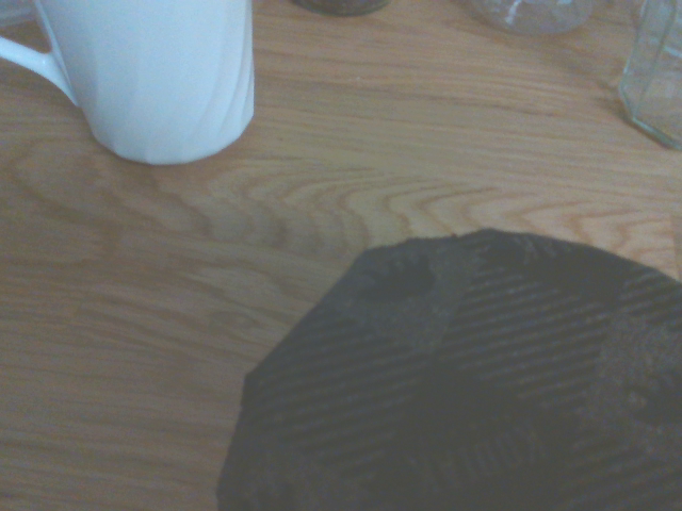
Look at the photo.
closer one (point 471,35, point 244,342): Point 244,342.
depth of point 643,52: 11 inches.
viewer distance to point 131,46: 9 inches.
